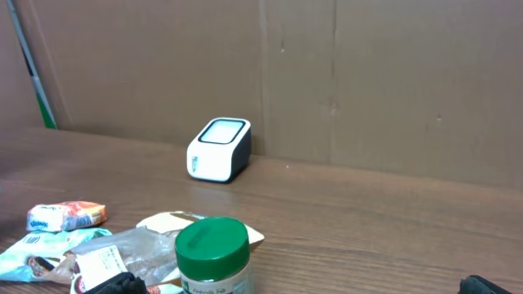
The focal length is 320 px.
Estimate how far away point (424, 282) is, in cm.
35.7
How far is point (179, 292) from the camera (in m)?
0.322
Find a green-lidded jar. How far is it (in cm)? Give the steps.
Position in the image: (211, 242)
Edge pixels: (181, 277), (250, 265)
Size in the image = √((250 - 181)² + (277 - 265)²) = 70 px
Actual size ≈ 6.0 cm
Distance = focal length · actual size / size in the image = 320 · 6.0 / 70 = 27.4 cm
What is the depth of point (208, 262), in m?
0.266
